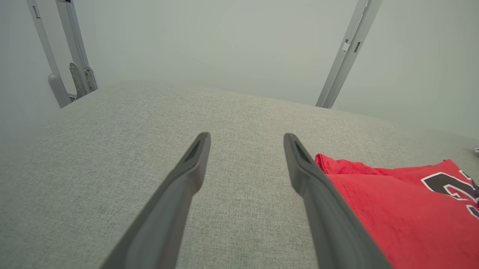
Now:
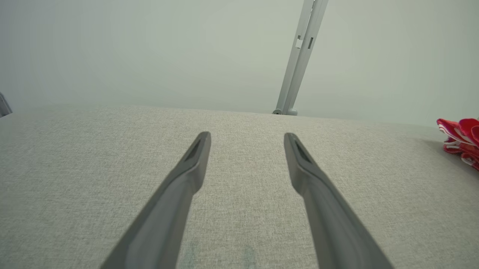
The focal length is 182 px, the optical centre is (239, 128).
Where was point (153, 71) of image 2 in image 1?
[212, 63]
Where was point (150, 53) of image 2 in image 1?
[212, 47]
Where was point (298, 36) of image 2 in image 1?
[346, 40]
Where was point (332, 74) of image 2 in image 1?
[376, 78]
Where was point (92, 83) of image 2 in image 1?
[162, 69]
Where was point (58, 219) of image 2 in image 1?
[177, 145]
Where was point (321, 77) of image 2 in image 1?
[364, 79]
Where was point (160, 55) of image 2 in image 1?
[220, 49]
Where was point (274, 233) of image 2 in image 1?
hidden
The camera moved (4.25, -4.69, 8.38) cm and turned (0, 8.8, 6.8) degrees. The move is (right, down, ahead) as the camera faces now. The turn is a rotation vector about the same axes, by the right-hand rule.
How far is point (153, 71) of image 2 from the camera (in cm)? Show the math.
In image 1: (212, 63)
Lens distortion: small
Corrected for the turn = (212, 63) rotated by (0, -8.8, -6.8) degrees = (175, 66)
Shift in x = 175 - 153 = 22 px
Pixels from centre = 175 - 239 = -64 px
Depth = (focal length × move right - pixels from centre × move ahead) / shift = (182 × 4.25 - (-64) × 8.38) / 22 = (773.5 - (-536.32)) / 22 = 1309.82 / 22 = 59.5 cm
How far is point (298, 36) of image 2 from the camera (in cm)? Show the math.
In image 1: (346, 40)
Lens distortion: small
Corrected for the turn = (346, 40) rotated by (0, -8.8, -6.8) degrees = (301, 36)
Shift in x = 301 - 298 = 3 px, too small to triangulate
Depth ≈ 57.9 cm
